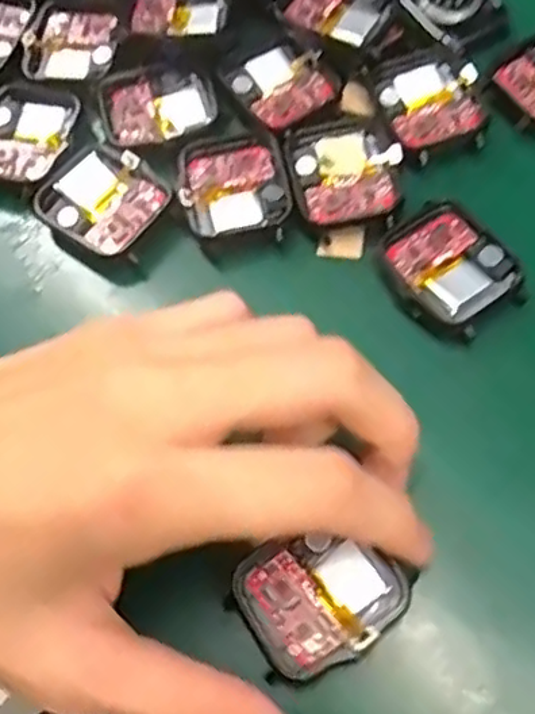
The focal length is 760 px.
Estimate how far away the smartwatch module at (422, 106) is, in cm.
28.0
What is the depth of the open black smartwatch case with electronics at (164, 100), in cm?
28.5
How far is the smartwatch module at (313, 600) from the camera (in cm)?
21.0
